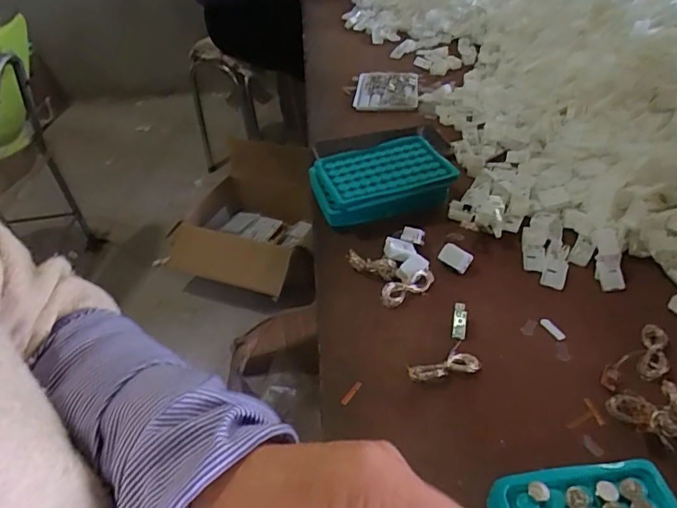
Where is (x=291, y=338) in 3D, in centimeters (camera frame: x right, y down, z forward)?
(-9.9, 17.7, 107.5)

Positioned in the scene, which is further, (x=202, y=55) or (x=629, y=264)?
(x=202, y=55)

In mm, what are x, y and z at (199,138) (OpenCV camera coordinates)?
(-631, -525, 2361)

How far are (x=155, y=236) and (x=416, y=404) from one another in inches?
73.32

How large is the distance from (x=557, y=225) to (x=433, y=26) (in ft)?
2.241

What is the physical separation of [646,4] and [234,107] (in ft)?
5.250

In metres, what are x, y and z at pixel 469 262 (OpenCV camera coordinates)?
(0.122, 0.008, 0.476)

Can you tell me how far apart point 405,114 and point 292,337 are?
0.532 meters

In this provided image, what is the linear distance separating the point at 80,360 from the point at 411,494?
0.217m

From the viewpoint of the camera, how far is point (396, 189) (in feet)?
1.741

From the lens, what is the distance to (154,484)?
0.758 feet

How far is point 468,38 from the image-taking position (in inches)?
37.58

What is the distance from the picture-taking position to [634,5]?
78.5cm

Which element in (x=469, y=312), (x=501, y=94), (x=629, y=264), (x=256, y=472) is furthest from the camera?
(x=501, y=94)

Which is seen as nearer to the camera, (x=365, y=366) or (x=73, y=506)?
(x=73, y=506)

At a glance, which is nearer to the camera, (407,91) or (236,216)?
(407,91)

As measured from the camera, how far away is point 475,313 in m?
0.433

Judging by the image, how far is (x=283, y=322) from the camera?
1.074 meters

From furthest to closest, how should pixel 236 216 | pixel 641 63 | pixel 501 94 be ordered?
pixel 236 216
pixel 501 94
pixel 641 63

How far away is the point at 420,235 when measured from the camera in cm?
49.3

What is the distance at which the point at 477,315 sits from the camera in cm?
43.2

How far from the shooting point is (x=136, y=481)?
0.236 meters

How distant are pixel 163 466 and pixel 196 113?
2.384 metres
